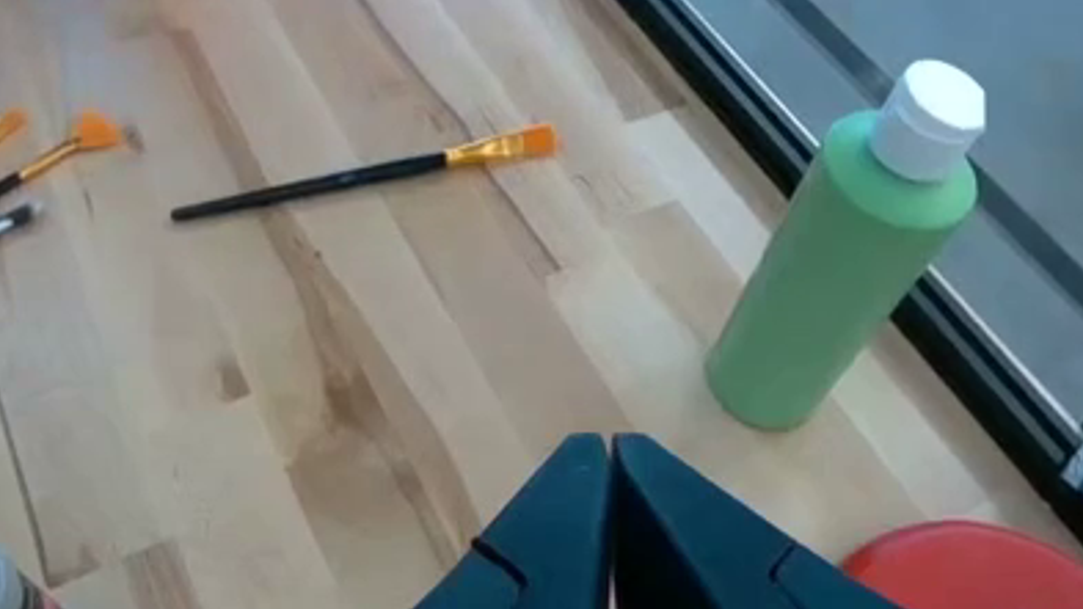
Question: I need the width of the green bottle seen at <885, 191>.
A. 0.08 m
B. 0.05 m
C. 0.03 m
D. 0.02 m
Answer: B. 0.05 m

